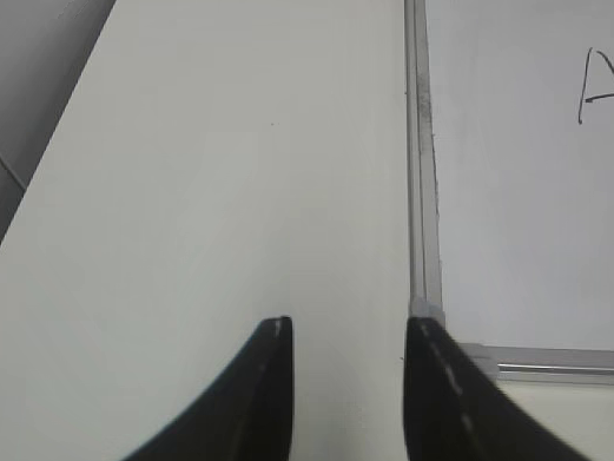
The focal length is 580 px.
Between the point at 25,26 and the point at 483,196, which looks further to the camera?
the point at 25,26

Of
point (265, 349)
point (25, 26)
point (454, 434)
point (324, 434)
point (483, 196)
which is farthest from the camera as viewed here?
point (25, 26)

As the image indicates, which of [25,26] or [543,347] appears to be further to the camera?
[25,26]

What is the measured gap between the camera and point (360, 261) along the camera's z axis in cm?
39.9

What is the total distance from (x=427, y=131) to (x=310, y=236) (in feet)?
0.435

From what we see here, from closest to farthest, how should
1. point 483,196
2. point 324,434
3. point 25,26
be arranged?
point 324,434, point 483,196, point 25,26

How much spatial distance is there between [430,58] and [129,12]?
12.40 inches

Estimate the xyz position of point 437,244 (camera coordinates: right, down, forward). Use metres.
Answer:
(0.090, 0.010, 0.397)

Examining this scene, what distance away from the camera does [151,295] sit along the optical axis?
0.402 metres

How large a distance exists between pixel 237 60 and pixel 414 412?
0.479 meters

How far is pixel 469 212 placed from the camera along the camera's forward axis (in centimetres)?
40.9

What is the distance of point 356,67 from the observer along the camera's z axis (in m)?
0.515

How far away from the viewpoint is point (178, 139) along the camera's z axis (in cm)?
48.5

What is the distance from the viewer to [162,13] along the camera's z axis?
0.592 metres

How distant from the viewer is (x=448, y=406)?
0.275ft

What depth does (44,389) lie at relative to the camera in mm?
370

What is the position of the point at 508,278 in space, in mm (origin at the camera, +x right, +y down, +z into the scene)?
(132, 31, 377)

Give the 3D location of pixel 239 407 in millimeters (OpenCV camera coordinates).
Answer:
(-10, 25, 85)

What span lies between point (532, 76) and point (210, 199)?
0.287 m

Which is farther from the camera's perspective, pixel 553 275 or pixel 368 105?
pixel 368 105

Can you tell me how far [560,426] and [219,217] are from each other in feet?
0.858

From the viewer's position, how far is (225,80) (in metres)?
0.522

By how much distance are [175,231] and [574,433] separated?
28.9 cm
